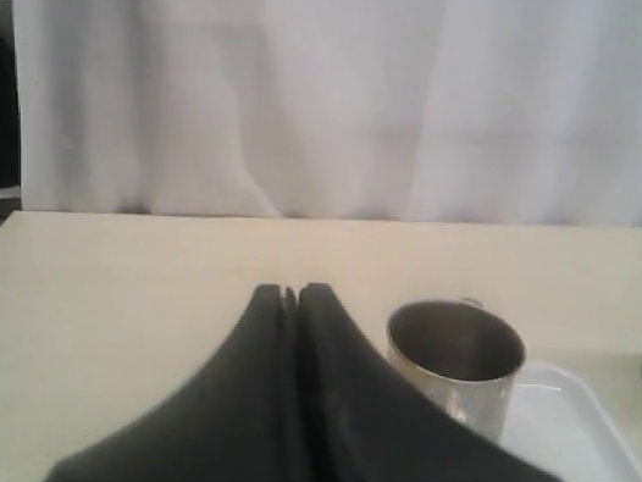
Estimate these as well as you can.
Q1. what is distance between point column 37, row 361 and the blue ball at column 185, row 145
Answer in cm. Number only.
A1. Can't see any blue ball.

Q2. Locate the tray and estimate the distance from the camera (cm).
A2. column 571, row 442, 41.5 centimeters

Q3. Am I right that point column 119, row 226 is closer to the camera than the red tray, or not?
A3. Can't see any red tray.

